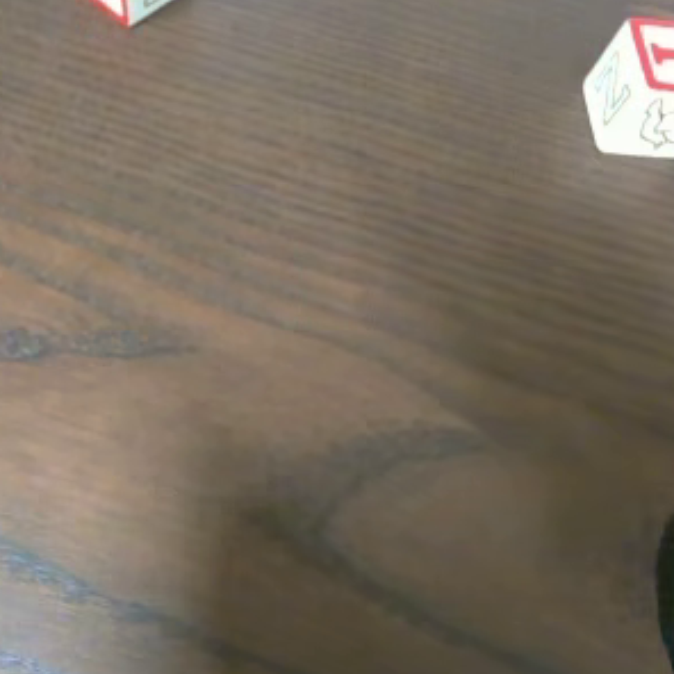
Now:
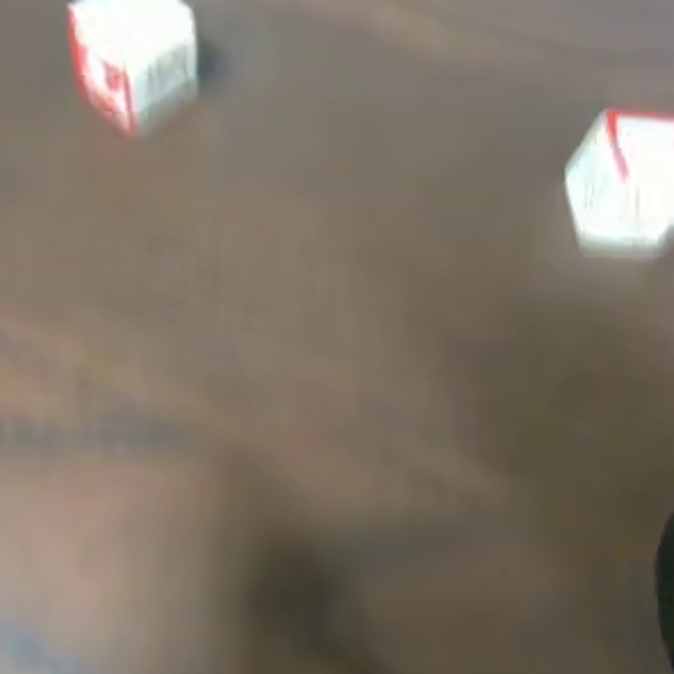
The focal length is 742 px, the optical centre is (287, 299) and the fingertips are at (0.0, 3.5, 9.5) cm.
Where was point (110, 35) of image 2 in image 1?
out of view
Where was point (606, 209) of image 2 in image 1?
[626, 125]
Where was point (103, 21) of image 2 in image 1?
out of view
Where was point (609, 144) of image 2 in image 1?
[632, 56]
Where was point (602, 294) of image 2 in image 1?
[614, 208]
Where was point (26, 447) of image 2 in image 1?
[18, 356]
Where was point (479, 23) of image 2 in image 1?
out of view
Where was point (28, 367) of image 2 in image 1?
[19, 276]
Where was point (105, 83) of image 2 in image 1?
out of view
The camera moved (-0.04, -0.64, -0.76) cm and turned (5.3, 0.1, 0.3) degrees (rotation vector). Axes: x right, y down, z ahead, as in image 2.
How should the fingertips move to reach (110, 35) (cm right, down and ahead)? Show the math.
Match in image 1: out of view, so can't triangulate
Depth by eye ≈ 23.3 cm
Right of the camera = (x − centre x) × depth ÷ focal length = (110 − 287) × 23.3 ÷ 742 = -5.6 cm
Down from the camera = (y − centre y) × depth ÷ focal length = (35 − 299) × 23.3 ÷ 742 = -8.3 cm
Offset = (right, down, depth) − fingertips = (-5.6, -8.3, 23.3) − (0.0, 3.5, 9.5) = (-5.6, -11.8, 13.8) cm
Between the fingers? no
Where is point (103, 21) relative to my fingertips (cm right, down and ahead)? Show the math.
Match in image 1: out of view, so can't triangulate
Depth by eye ≈ 23.5 cm
Right of the camera = (x − centre x) × depth ÷ focal length = (103 − 287) × 23.5 ÷ 742 = -5.8 cm
Down from the camera = (y − centre y) × depth ÷ focal length = (21 − 299) × 23.5 ÷ 742 = -8.8 cm
Offset = (right, down, depth) − fingertips = (-5.8, -8.8, 23.5) − (0.0, 3.5, 9.5) = (-5.8, -12.3, 14.0) cm
Between the fingers? no
